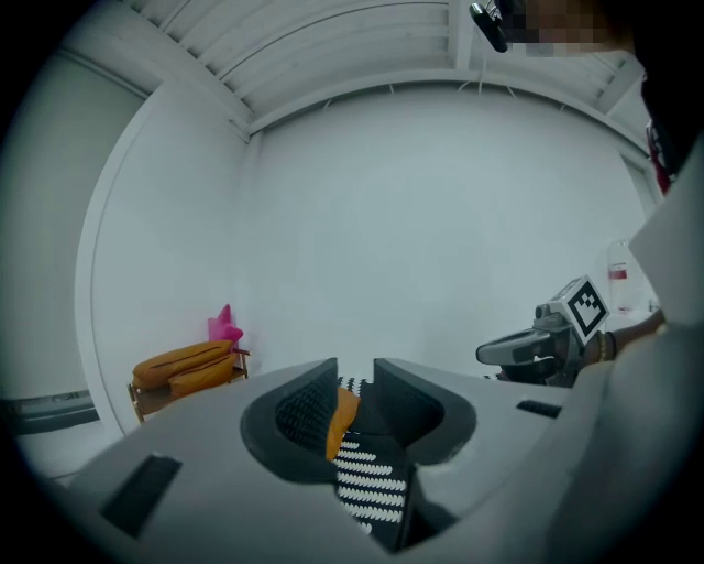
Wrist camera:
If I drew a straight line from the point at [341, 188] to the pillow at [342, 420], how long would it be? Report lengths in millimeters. 1237 mm
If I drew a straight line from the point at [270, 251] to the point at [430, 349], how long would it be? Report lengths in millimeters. 1139 mm
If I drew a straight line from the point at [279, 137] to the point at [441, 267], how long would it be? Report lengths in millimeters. 1696 mm
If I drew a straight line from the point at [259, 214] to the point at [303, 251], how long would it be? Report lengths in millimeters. 540 mm
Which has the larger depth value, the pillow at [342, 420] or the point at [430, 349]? the point at [430, 349]
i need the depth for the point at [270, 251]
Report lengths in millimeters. 1050 mm
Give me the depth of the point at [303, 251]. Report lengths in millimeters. 976 mm
